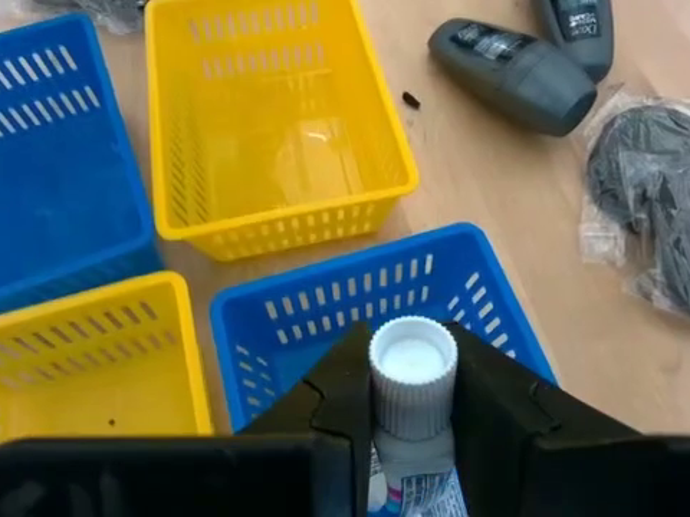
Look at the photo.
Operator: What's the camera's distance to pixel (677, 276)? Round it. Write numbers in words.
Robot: twenty-two centimetres
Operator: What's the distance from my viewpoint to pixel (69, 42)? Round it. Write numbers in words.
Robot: twenty-six centimetres
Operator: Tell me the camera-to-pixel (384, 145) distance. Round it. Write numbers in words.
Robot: twenty-three centimetres
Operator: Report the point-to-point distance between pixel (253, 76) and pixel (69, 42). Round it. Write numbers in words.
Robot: ten centimetres
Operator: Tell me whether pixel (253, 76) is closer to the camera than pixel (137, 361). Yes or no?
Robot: no
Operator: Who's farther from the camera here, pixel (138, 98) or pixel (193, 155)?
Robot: pixel (138, 98)
